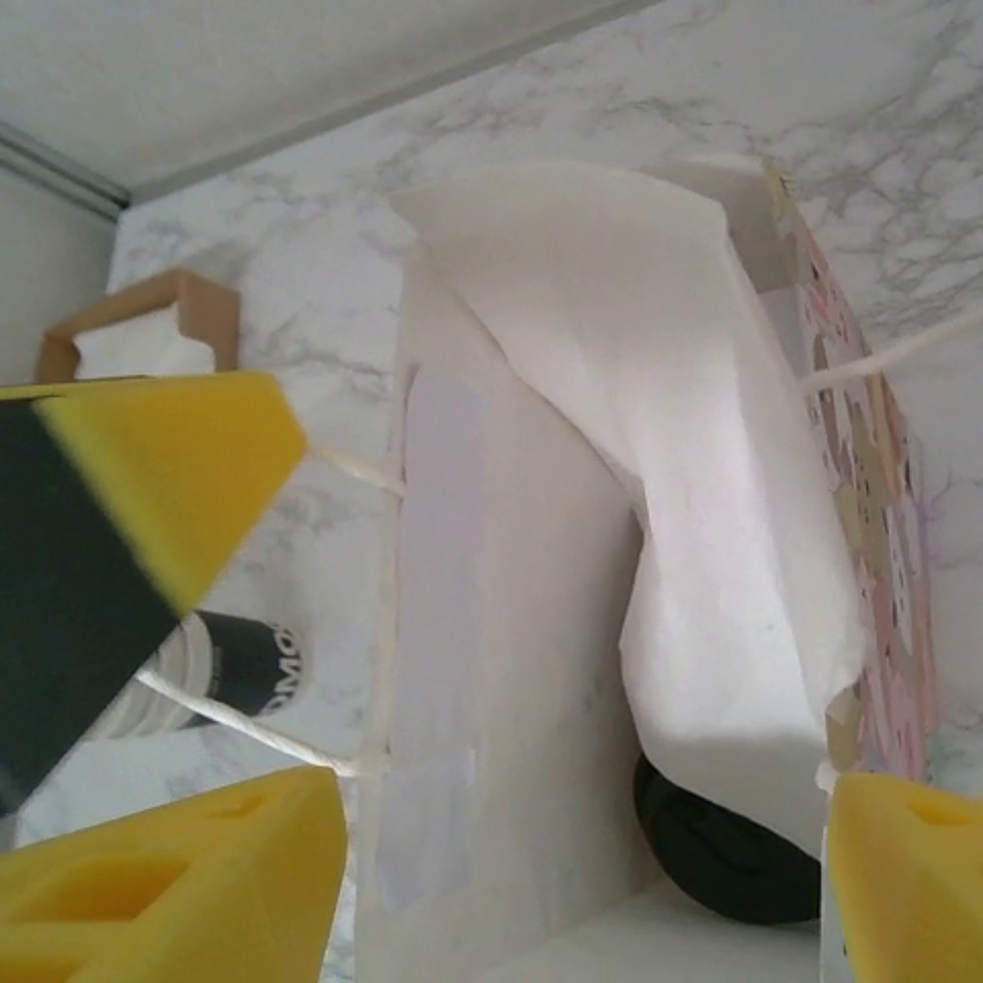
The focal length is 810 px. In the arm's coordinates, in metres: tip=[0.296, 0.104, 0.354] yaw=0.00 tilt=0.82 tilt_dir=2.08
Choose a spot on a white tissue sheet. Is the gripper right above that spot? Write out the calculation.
White tissue sheet: at (685, 472)
Going straight down, the gripper lands at: (925, 739)
Offset right in the picture ≈ -0.029 m
Offset up in the picture ≈ 0.074 m
Picture right, in the arm's axes = (cos(yaw), sin(yaw)) = (cos(0.00), sin(0.00)) = (1.000, 0.000)
Picture up, in the arm's axes = (-sin(yaw), cos(yaw)) = (0.000, 1.000)
Move = offset right × picture right + offset up × picture up = -0.029 × (1.000, 0.000) + 0.074 × (0.000, 1.000) = (-0.029, 0.074) m
New position = tip + move = (0.296, 0.104) + (-0.029, 0.074) = (0.267, 0.178) m
Length of the move = √((-0.029)² + 0.074²) = 0.079 m
Lined up (within 0.02 m)? 0.079 ≥ 0.02, so no
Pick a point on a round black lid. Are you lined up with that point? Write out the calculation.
Round black lid: at (734, 857)
Going straight down, the gripper lands at: (925, 739)
Offset right in the picture ≈ -0.056 m
Offset up in the picture ≈ -0.039 m
Picture right, in the arm's axes = (cos(yaw), sin(yaw)) = (cos(0.00), sin(0.00)) = (1.000, 0.000)
Picture up, in the arm's axes = (-sin(yaw), cos(yaw)) = (0.000, 1.000)
Move = offset right × picture right + offset up × picture up = -0.056 × (1.000, 0.000) + (-0.039) × (0.000, 1.000) = (-0.056, -0.039) m
New position = tip + move = (0.296, 0.104) + (-0.056, -0.039) = (0.240, 0.065) m
Length of the move = √((-0.056)² + (-0.039)²) = 0.068 m
Lined up (within 0.02 m)? 0.068 ≥ 0.02, so no
